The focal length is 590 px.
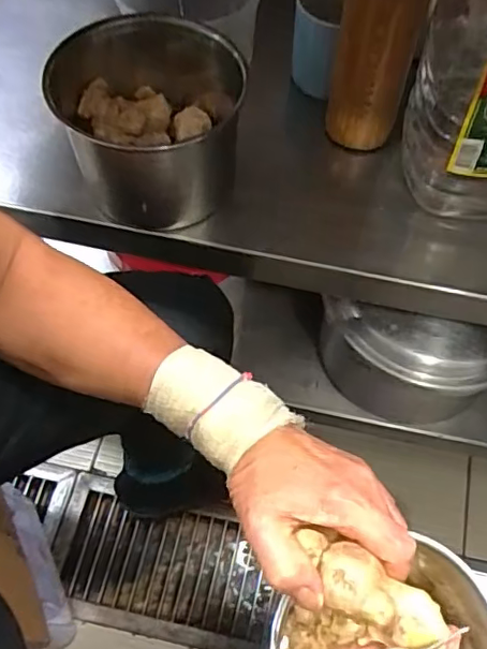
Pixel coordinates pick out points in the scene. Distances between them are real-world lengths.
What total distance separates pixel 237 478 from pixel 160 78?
38.5 centimetres

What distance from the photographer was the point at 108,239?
0.568 metres

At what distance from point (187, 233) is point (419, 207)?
220mm

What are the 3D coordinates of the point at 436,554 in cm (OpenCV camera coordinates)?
(15.7, 18.7, 46.6)

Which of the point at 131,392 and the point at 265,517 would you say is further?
the point at 131,392

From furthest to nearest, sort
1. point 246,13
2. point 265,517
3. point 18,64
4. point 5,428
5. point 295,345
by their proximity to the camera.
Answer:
point 295,345 > point 18,64 > point 246,13 > point 5,428 > point 265,517

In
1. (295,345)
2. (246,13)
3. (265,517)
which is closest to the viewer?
(265,517)

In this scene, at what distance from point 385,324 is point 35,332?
376 mm

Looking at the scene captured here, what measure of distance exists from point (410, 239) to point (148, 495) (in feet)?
1.833

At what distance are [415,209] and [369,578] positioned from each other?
35.4 cm

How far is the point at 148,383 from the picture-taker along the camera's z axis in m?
0.434

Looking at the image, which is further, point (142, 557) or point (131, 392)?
point (142, 557)

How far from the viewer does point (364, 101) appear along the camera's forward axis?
1.787 ft

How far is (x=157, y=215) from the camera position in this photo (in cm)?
53.7

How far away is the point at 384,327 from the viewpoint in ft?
2.134

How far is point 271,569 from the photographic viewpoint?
0.341 m

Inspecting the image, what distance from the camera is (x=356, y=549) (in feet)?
1.166

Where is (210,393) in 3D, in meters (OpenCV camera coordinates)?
(-0.023, 0.049, 0.418)

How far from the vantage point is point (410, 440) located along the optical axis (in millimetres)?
823

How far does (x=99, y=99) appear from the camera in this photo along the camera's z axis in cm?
52.2

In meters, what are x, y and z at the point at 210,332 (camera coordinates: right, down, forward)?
(-0.027, 0.007, 0.510)

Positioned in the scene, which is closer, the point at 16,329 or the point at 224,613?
the point at 16,329

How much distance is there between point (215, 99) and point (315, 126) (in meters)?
0.125
